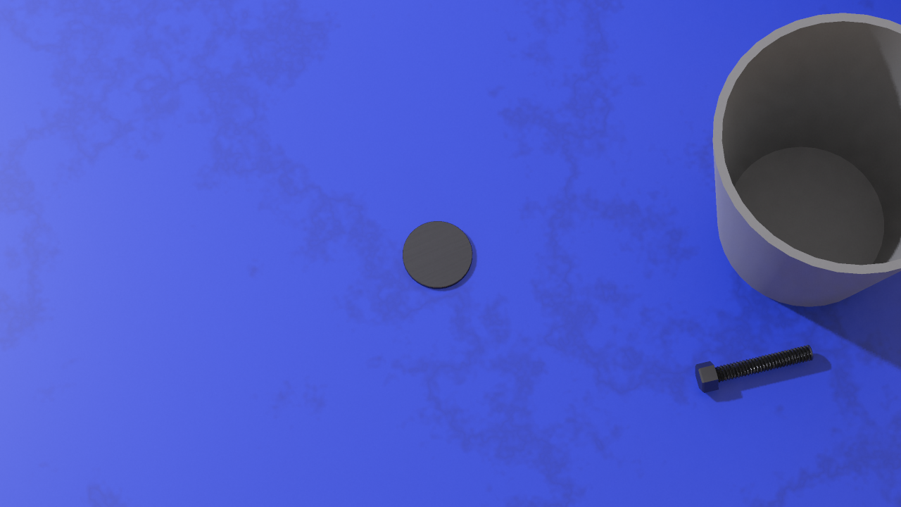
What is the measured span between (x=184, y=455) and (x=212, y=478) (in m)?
0.013

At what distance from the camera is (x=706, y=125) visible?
70.9 centimetres

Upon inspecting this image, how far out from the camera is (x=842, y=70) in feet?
2.147

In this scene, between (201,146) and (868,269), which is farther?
(201,146)

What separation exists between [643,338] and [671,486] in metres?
0.055

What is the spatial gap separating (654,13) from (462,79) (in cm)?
7.8

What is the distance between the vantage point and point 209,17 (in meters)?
0.721

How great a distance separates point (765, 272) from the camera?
0.651 meters

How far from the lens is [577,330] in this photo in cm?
68.4

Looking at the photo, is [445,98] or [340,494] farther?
[445,98]

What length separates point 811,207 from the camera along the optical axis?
0.695m

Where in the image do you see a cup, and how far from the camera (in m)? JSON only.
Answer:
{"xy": [812, 159], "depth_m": 0.701}

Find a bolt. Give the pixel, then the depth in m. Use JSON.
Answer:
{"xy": [761, 363], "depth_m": 0.674}

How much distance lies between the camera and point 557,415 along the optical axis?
67.5cm

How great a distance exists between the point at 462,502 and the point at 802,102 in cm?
18.6

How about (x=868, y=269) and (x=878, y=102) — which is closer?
(x=868, y=269)

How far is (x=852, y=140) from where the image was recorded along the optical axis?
68.9 cm

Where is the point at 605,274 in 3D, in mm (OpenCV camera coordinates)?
(57, 8, 691)

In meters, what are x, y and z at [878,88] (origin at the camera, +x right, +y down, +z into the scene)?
(0.149, -0.057, 0.657)
